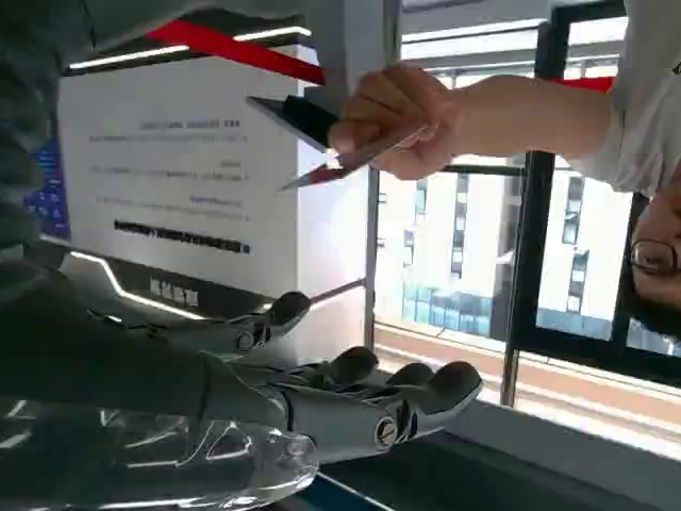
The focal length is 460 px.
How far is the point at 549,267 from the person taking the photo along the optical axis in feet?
11.89

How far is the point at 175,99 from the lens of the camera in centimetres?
390.0

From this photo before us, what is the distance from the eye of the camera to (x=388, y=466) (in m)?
4.13

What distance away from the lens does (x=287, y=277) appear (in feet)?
11.57

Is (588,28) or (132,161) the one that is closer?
(588,28)

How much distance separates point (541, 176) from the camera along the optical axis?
338.3 cm

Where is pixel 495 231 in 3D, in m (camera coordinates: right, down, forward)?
(1.299, -0.200, 3.828)

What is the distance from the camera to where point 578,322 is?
11.736ft

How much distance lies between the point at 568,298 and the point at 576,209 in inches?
27.99

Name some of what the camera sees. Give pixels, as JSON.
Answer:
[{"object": "thin white card", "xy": [351, 162]}]

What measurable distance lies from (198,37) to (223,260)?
3.02 metres

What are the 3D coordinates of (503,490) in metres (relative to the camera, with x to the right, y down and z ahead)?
(1.273, 1.830, 3.517)

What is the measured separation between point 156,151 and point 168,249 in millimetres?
882

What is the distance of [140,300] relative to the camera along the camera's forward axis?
463.4cm

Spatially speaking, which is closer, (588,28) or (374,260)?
(588,28)

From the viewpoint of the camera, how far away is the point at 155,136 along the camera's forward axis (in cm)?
411.4

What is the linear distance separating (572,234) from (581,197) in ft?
0.95
